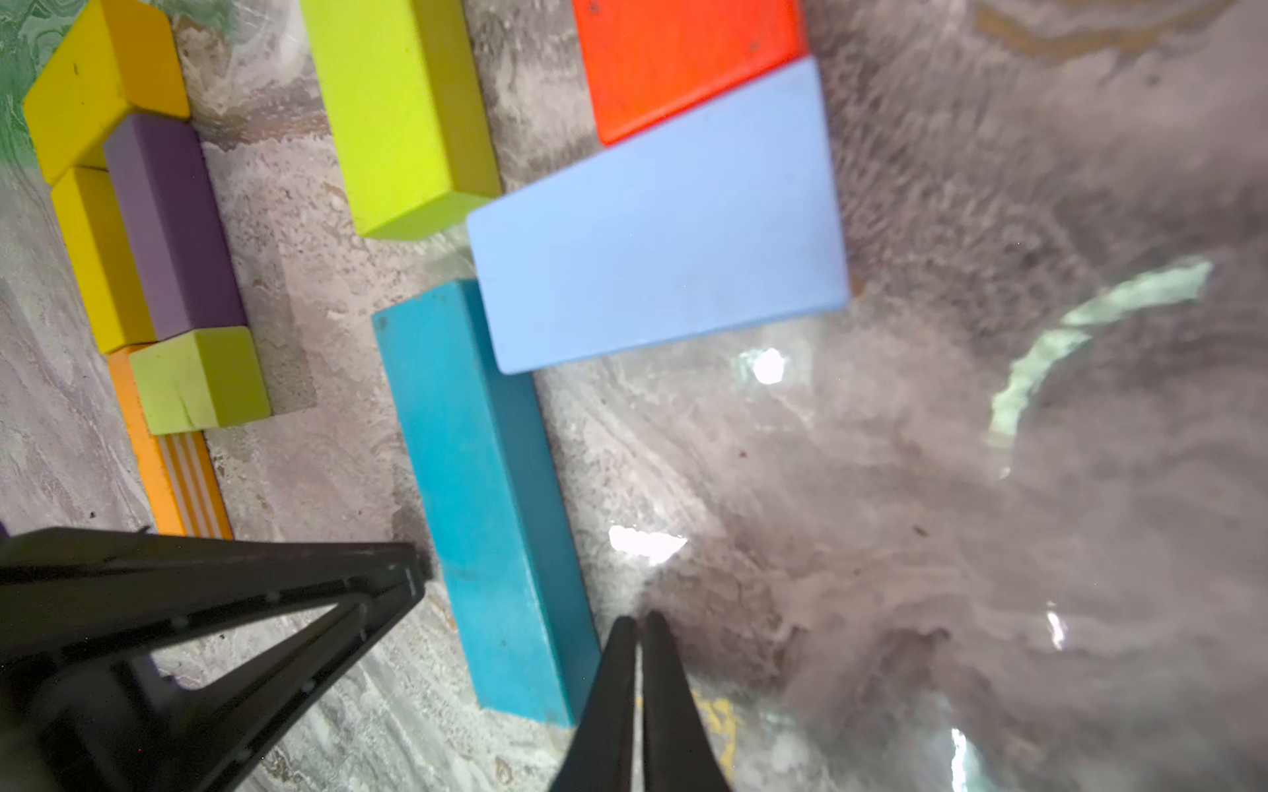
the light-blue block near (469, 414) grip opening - 1.2 inches
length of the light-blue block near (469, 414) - 3.5 inches
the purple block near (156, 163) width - 1.2 inches
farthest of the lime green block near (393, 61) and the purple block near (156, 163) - The purple block
